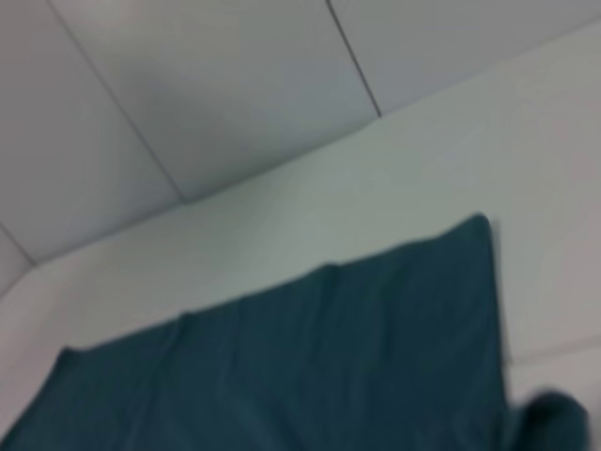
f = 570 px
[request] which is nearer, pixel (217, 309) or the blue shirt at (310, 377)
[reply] blue shirt at (310, 377)
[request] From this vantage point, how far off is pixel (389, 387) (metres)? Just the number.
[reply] 0.392
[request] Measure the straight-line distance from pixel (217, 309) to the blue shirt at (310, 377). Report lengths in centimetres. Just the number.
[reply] 20.5
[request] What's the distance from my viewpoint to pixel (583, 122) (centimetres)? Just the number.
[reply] 56.8
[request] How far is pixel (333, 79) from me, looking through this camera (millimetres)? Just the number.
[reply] 870
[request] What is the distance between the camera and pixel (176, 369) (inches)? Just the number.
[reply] 21.8
